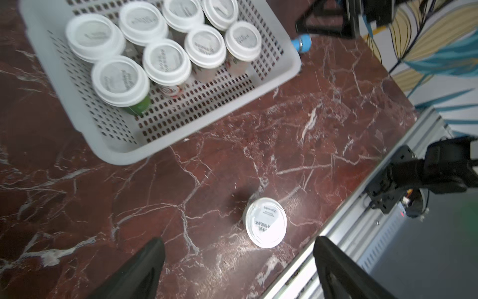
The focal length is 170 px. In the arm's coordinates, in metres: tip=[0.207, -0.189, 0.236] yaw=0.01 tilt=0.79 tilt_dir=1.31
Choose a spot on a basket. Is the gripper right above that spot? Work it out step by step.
Basket: pixel (123, 137)
Spot straight below the gripper: (206, 214)
Gap right in the picture ≈ -0.134 m
Gap up in the picture ≈ 0.109 m
Picture right, in the arm's axes = (cos(yaw), sin(yaw)) = (cos(0.01), sin(0.01)) = (1.000, 0.010)
Picture up, in the arm's axes = (-sin(yaw), cos(yaw)) = (-0.010, 1.000)
Move = gap right × picture right + gap up × picture up = -0.134 × (1.000, 0.010) + 0.109 × (-0.010, 1.000) = (-0.135, 0.108) m
Goal = tip + move = (0.207, -0.189) + (-0.135, 0.108) = (0.072, -0.081) m
Length of the move = √((-0.135)² + 0.108²) = 0.173 m
Lined up (within 0.02 m)? 0.173 ≥ 0.02, so no
